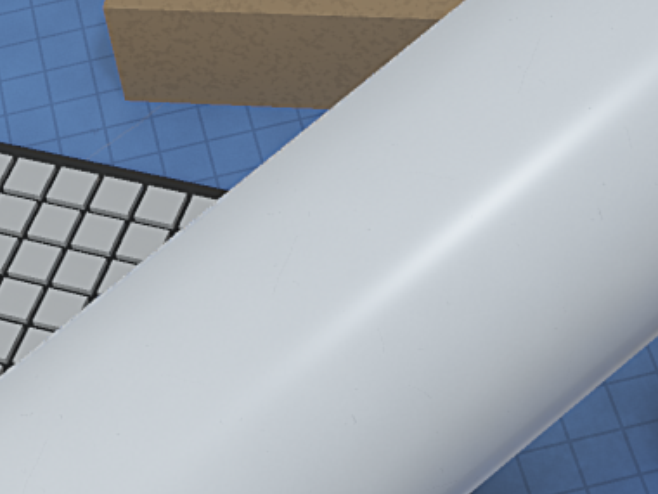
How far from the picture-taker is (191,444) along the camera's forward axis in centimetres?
34.3

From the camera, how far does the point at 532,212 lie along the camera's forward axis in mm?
351

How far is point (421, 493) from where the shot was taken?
1.179 ft

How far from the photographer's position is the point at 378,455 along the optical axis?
35.0cm

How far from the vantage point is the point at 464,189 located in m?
0.352

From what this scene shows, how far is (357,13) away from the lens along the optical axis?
30.83 inches
